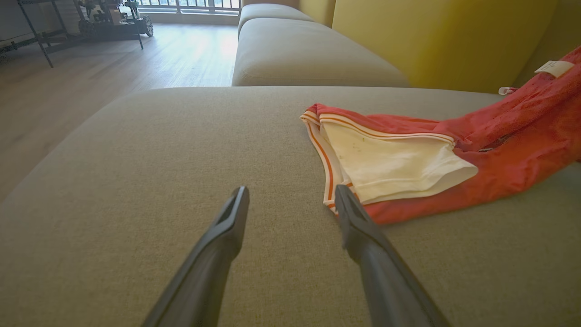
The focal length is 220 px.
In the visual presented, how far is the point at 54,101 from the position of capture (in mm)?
1154

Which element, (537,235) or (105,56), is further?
(105,56)

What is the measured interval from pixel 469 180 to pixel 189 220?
0.284 metres

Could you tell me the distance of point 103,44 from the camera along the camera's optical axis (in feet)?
6.883

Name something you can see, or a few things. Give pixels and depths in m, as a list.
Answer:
- garment [499, 150]: 0.271 m

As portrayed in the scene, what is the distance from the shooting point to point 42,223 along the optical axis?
18.7 centimetres

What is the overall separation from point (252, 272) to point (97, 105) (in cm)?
147.1

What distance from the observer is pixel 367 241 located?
0.074 m

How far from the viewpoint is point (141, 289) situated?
15.7 centimetres

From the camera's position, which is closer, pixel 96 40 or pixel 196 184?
pixel 196 184

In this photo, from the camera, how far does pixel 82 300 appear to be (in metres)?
0.148

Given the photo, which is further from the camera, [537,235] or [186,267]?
[537,235]

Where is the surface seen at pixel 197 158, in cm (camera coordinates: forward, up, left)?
(25.3, 1.7, 10.6)

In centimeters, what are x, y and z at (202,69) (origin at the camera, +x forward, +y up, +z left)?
(167.7, 79.1, 67.1)

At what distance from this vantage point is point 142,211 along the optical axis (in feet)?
0.654

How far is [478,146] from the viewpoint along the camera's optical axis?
0.280 metres

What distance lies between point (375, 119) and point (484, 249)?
0.188 meters

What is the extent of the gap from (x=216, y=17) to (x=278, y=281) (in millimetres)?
4061
